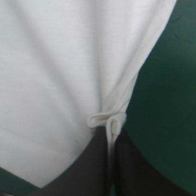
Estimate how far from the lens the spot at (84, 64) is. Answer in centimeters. Looks like 14.1 centimeters.
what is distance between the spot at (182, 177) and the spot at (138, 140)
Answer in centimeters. They're about 4.9 centimeters apart.
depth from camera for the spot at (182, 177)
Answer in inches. 6.6 inches, roughly.
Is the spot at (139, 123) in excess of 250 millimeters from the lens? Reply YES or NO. NO
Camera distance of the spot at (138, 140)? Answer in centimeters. The spot at (138, 140) sits about 16.3 centimeters away.
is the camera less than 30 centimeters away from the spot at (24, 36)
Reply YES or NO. YES
